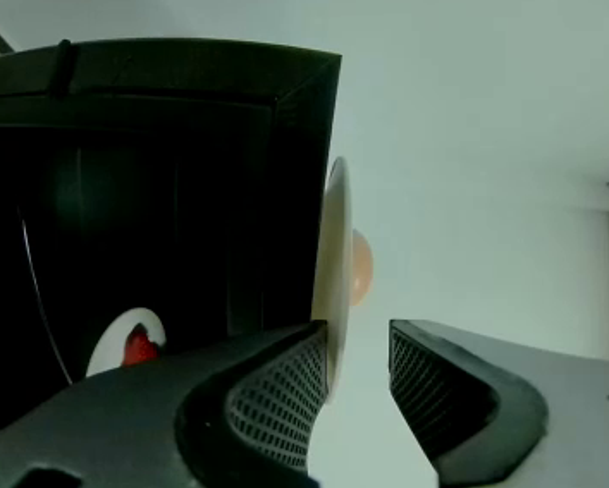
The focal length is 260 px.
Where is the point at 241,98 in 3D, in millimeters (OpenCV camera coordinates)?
(-25, -52, 88)

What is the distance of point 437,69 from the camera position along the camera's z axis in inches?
17.93

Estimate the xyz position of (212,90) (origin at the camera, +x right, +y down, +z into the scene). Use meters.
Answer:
(-0.033, -0.050, 0.078)

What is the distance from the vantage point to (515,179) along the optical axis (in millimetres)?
818

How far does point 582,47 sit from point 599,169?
890mm

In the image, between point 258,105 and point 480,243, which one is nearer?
point 258,105

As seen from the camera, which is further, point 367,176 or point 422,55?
point 367,176

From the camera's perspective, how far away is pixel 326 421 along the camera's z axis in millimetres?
839

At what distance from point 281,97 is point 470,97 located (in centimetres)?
68.8

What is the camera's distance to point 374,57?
0.465m

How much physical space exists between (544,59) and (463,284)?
77.2cm

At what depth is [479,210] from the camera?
0.855 meters

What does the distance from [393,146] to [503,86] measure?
424 millimetres

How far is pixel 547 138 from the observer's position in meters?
0.595

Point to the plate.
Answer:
(332, 244)

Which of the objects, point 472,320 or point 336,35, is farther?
point 472,320

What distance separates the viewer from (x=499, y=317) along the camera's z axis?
2.752 feet

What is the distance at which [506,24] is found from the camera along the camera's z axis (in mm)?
284
